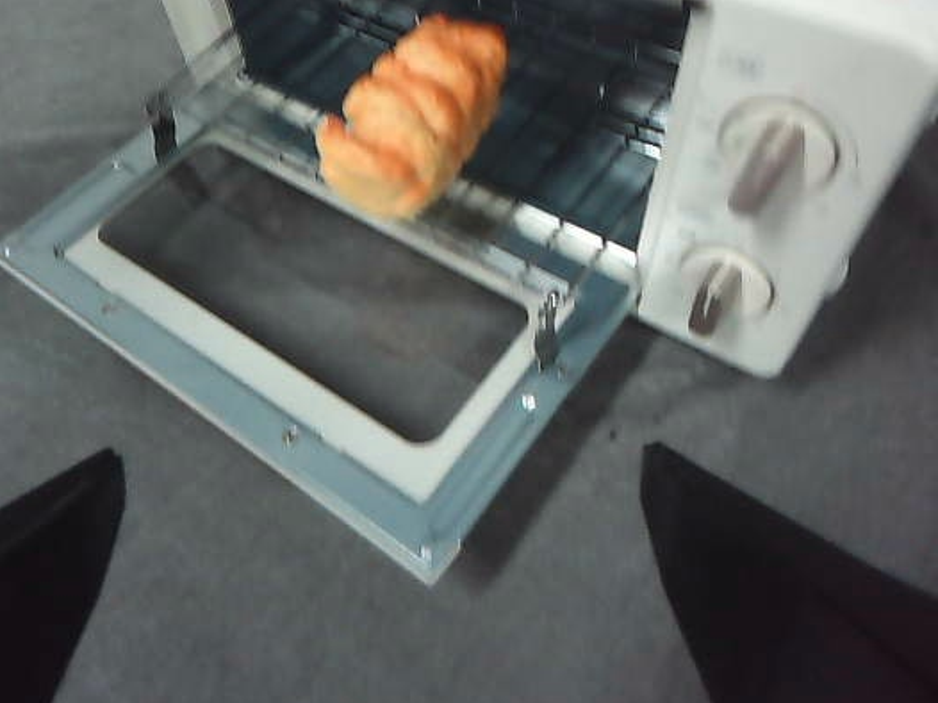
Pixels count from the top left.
length (the bread):
10.5 cm
the bread width, estimated:
5.9 cm
farther from viewpoint the bread vs the oven:
the bread
the bread @ (414, 115)–the oven @ (796, 34) distance:
15.0 cm
